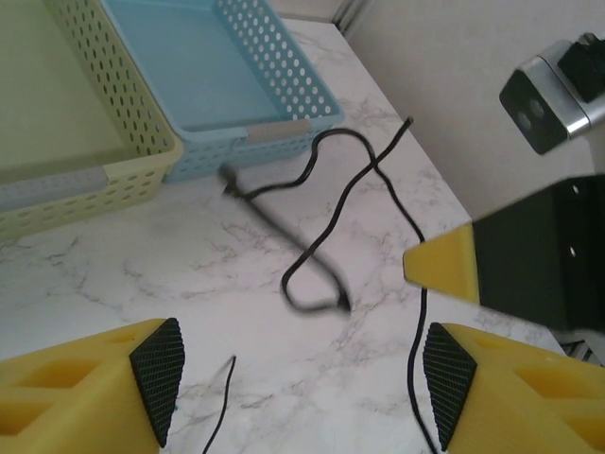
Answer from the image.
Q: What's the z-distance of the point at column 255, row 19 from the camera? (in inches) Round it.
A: Roughly 19 in.
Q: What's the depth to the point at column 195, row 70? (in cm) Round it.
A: 45 cm or so.
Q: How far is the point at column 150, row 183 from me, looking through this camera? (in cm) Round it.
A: I'd say 31 cm.
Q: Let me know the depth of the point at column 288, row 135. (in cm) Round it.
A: I'd estimate 37 cm.
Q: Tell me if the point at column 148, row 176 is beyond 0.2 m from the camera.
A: yes
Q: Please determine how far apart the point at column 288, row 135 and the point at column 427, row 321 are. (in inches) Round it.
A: About 11 in.
